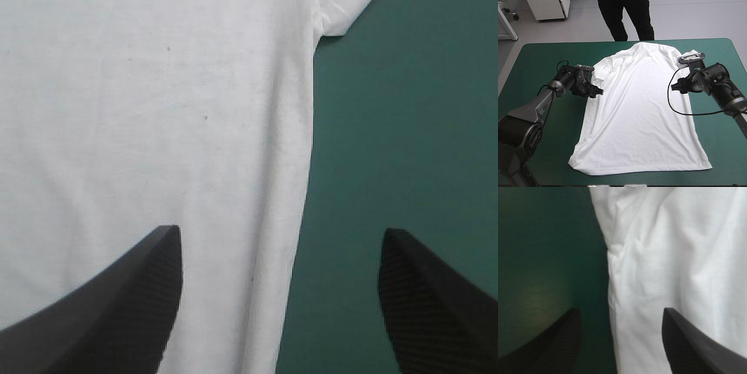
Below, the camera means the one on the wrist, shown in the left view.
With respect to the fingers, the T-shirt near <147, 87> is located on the left.
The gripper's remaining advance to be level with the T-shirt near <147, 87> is 0.17 metres.
